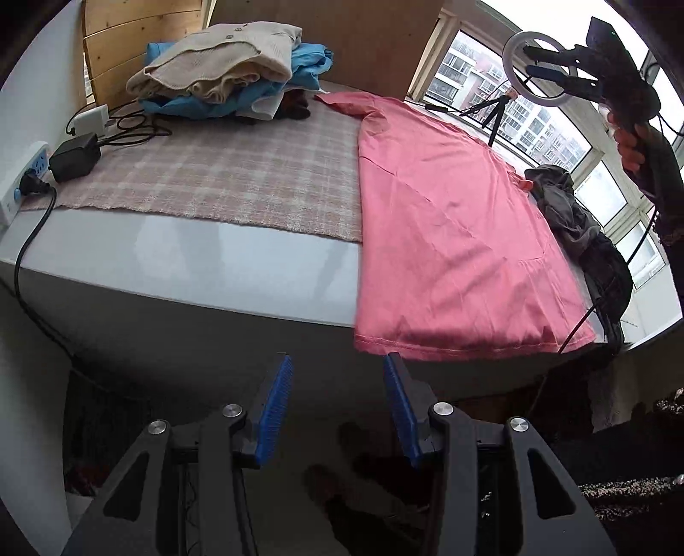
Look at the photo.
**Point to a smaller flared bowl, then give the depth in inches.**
This photo doesn't show any smaller flared bowl.

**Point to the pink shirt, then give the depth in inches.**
column 449, row 231, 11 inches

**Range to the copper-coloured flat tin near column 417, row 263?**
This image doesn't seem to have a copper-coloured flat tin in it.

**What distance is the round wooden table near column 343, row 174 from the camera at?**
I don't see any round wooden table in this image.

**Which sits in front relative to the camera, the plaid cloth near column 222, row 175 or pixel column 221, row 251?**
Of the plaid cloth near column 222, row 175 and pixel column 221, row 251, the lower depth value goes to pixel column 221, row 251.

